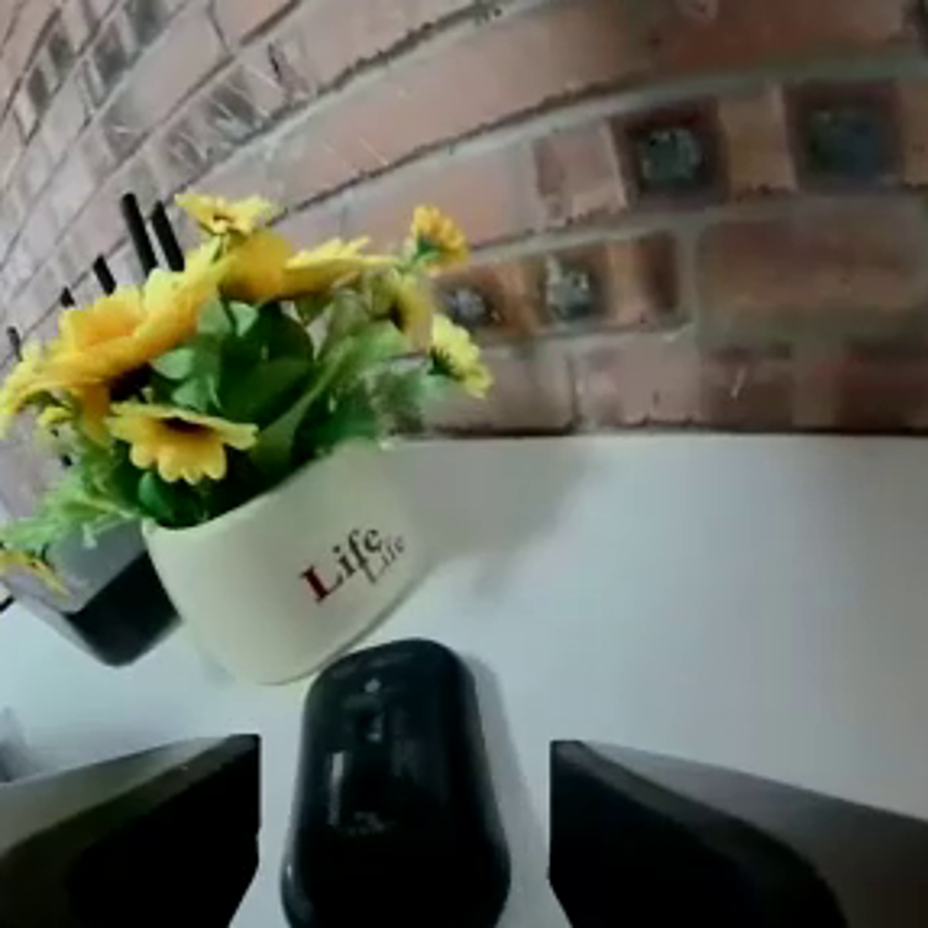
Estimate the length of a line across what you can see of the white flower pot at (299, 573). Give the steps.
Actual size ≈ 10.8 cm
Edge pixels: (181, 617), (414, 527)
Size in the image = √((414 − 181)² + (617 − 527)²) = 250 px
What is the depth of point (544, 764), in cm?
13.4
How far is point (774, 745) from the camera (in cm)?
11.0
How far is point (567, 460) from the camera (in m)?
0.268
